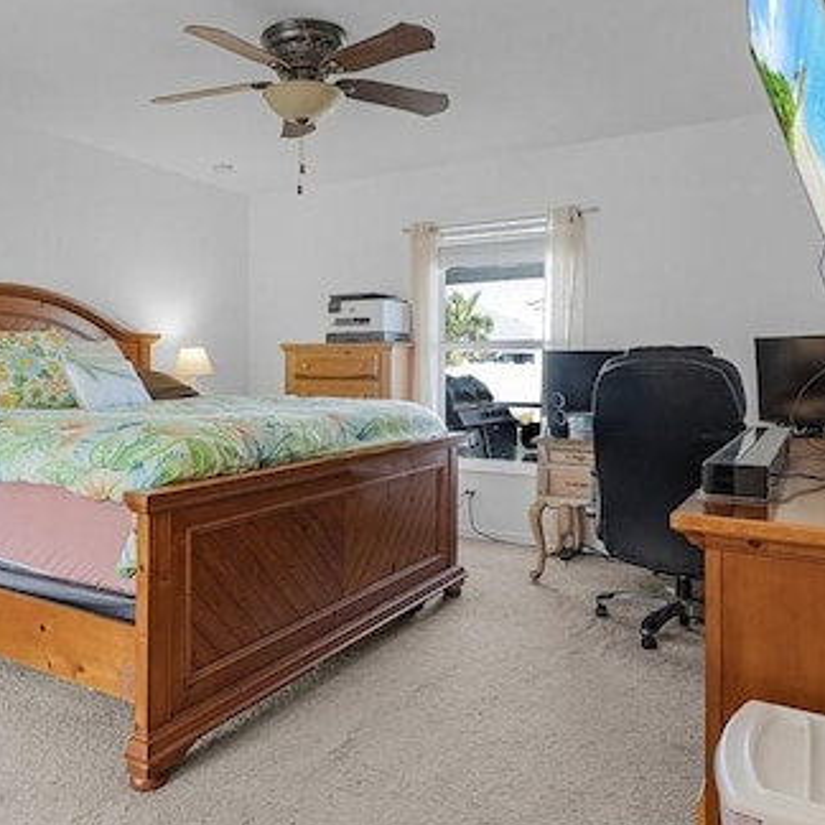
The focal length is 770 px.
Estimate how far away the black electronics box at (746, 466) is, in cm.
131.3
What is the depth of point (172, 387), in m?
4.36
